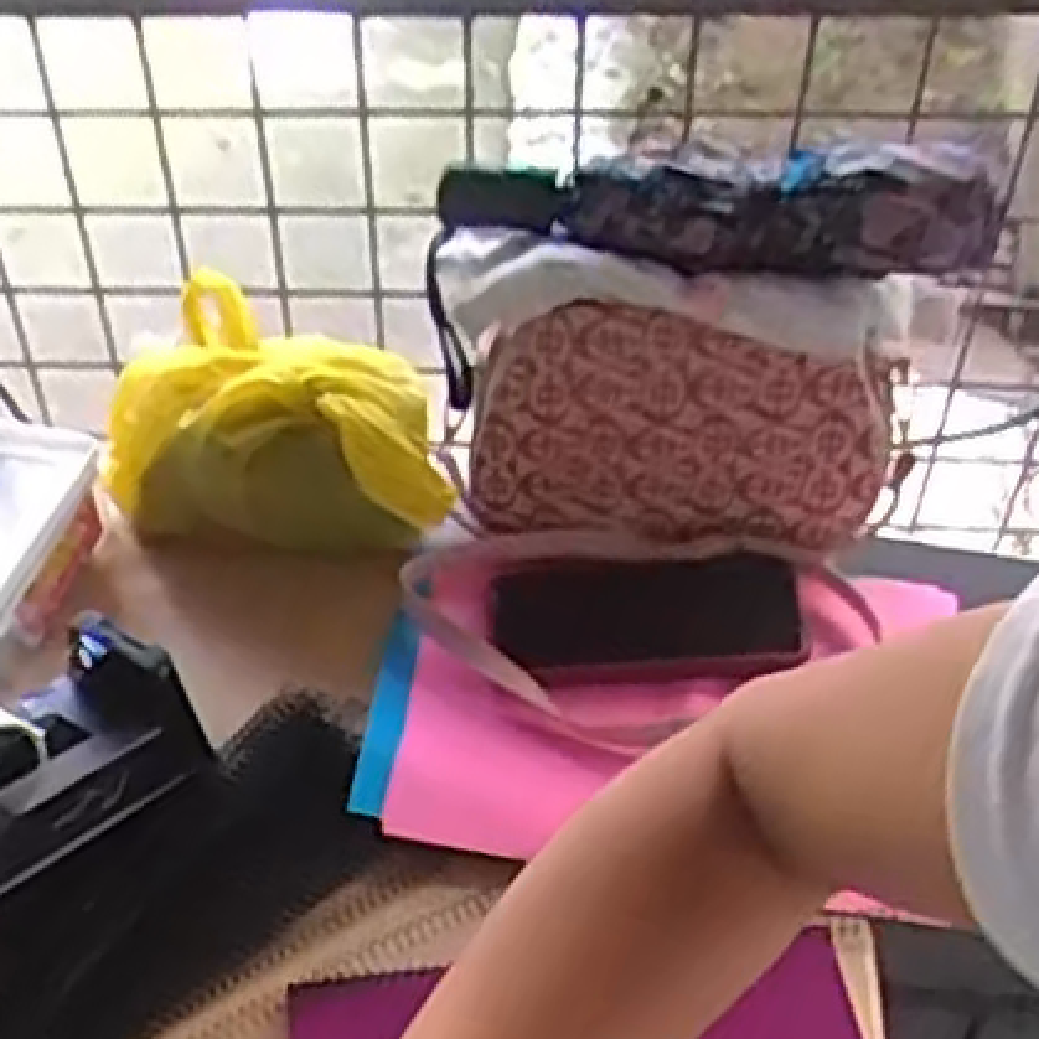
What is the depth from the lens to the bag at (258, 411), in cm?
82.0
